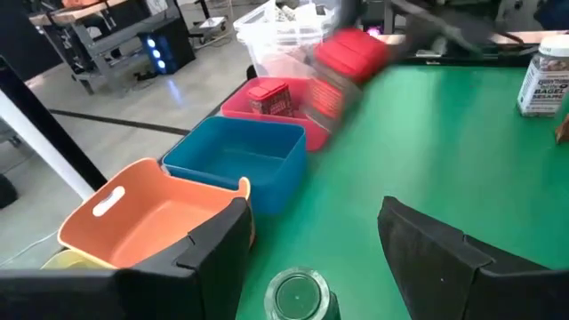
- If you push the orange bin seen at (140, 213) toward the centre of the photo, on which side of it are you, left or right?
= left
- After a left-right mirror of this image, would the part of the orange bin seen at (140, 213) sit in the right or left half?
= right
